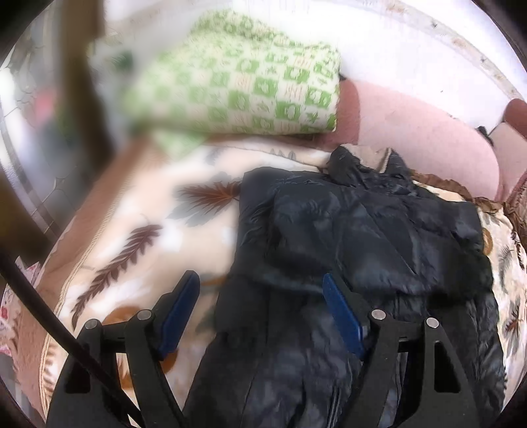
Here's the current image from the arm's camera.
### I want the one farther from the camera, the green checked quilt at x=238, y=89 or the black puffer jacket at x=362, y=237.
The green checked quilt.

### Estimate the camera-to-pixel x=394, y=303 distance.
~0.199 metres.

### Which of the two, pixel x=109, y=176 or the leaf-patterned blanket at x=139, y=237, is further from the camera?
Pixel x=109, y=176.

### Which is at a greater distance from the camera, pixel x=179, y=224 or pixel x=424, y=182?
Pixel x=424, y=182.

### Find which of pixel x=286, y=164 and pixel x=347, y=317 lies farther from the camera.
Pixel x=286, y=164.

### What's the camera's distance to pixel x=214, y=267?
~0.263 metres.

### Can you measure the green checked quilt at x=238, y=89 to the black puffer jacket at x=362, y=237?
~0.333 metres.

